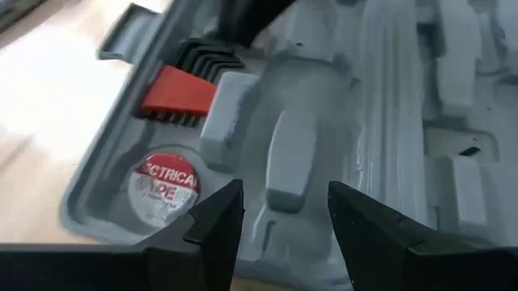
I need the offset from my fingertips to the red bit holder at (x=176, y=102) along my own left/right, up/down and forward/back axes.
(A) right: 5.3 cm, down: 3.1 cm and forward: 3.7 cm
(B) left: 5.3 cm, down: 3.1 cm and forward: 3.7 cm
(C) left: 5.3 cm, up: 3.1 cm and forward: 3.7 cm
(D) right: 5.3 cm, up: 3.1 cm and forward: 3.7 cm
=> C
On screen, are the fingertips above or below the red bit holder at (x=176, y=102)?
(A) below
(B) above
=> A
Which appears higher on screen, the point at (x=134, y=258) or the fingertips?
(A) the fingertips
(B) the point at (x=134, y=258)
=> A
